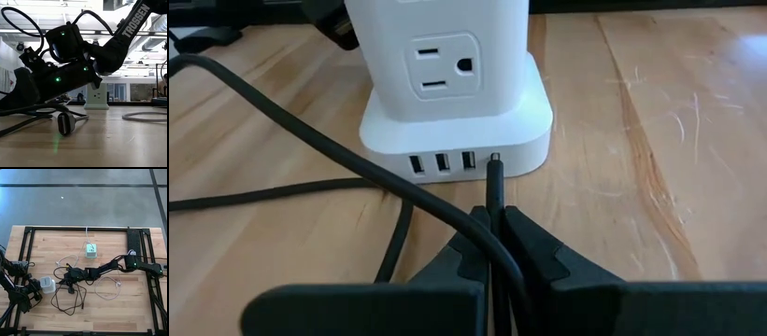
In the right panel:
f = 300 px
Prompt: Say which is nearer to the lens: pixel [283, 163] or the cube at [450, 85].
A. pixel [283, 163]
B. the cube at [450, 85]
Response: B

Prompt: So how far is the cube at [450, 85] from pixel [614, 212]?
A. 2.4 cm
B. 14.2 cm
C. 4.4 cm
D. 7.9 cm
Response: D

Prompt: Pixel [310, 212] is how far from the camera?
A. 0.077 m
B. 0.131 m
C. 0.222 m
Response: B

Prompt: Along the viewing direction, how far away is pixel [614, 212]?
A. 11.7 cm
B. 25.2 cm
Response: A

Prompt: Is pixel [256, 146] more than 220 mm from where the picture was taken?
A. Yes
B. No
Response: B

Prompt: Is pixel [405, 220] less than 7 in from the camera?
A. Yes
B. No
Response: A

